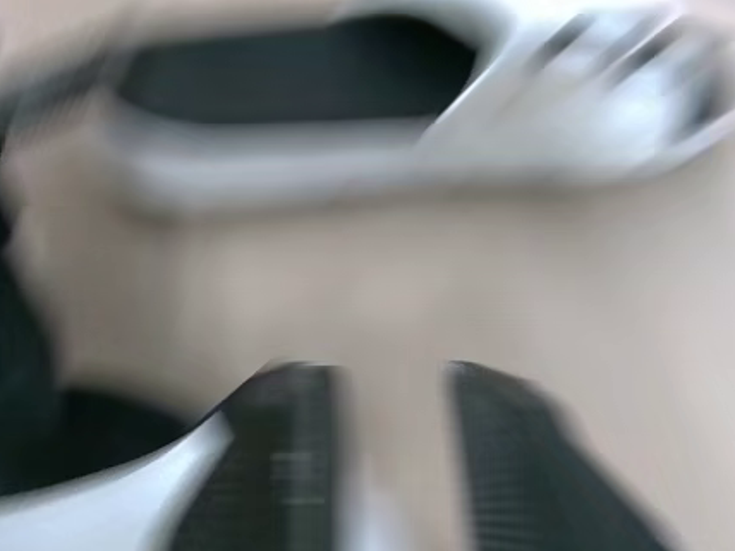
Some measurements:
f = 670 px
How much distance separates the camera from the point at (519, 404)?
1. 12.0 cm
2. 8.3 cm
2
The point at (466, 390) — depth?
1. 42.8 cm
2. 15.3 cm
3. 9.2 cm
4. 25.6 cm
3
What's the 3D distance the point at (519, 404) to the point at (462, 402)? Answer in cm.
0.9 cm.
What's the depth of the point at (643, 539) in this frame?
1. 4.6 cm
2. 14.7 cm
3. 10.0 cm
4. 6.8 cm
4
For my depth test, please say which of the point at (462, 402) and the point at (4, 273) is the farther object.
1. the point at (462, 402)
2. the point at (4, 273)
2
